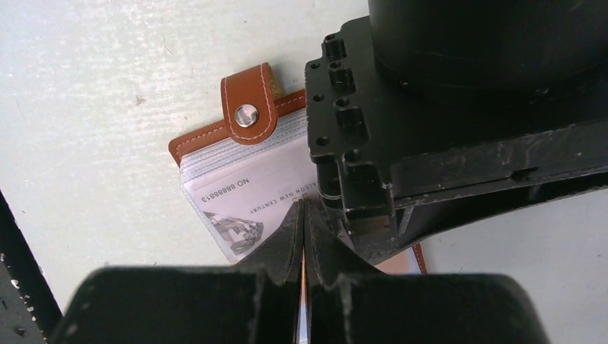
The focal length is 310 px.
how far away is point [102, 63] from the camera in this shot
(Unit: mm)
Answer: 143
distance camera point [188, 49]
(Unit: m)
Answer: 0.142
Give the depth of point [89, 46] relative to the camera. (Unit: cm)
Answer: 14.0
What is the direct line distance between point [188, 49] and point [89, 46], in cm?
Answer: 4.5
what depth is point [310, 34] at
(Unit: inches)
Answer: 5.5
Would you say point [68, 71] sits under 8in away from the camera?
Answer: yep
